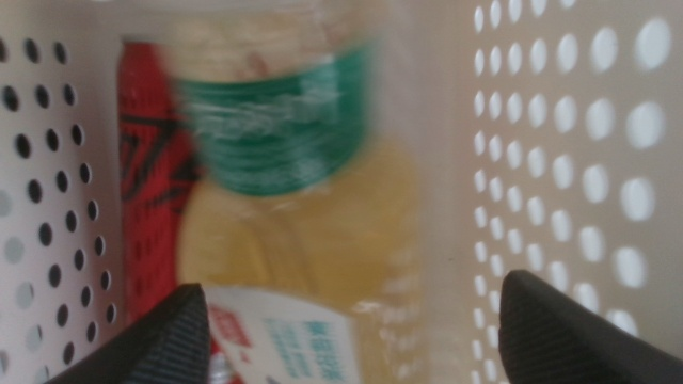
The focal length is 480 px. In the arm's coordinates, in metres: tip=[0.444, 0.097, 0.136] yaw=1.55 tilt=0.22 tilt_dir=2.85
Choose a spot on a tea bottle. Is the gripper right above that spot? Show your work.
Tea bottle: pixel (310, 203)
Where the gripper would land: (342, 241)
Offset right in the picture ≈ -0.011 m
Offset up in the picture ≈ 0.017 m
Picture right, in the arm's axes = (cos(yaw), sin(yaw)) = (cos(1.55), sin(1.55)) = (0.021, 1.000)
Picture up, in the arm's axes = (-sin(yaw), cos(yaw)) = (-1.000, 0.021)
Move = offset right × picture right + offset up × picture up = -0.011 × (0.021, 1.000) + 0.017 × (-1.000, 0.021) = (-0.017, -0.011) m
Target = tip + move = (0.444, 0.097) + (-0.017, -0.011) = (0.427, 0.086) m
Distance to move = √((-0.017)² + (-0.011)²) = 0.02025 m
Lined up (within 0.02 m)? 0.02025 ≥ 0.02, so no
